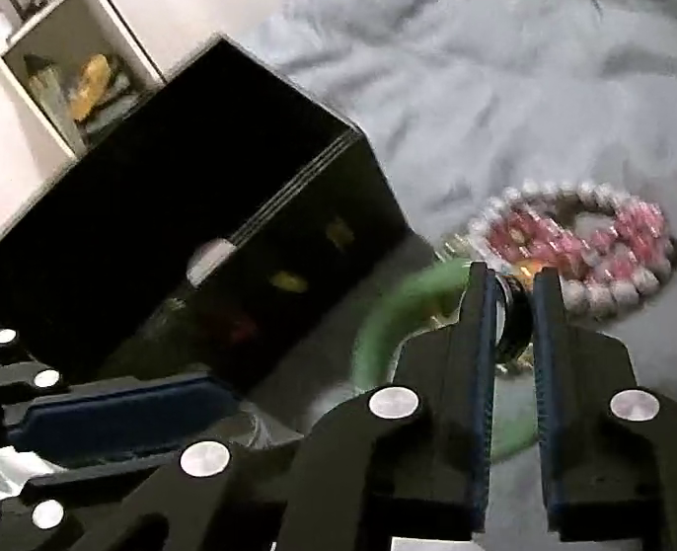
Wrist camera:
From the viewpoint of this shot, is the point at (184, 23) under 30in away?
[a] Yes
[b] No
[b] No
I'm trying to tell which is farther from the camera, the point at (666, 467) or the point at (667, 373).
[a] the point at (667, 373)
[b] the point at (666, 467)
[a] the point at (667, 373)
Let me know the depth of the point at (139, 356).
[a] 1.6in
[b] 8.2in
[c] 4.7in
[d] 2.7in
[b] 8.2in
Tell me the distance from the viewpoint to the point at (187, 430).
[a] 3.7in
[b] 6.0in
[b] 6.0in
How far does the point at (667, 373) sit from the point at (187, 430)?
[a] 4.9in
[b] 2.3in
[a] 4.9in
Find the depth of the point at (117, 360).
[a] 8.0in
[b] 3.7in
[a] 8.0in
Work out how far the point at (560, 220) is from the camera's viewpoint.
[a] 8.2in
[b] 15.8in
[a] 8.2in
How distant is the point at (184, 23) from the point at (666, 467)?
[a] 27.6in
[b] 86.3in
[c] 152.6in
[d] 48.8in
[b] 86.3in
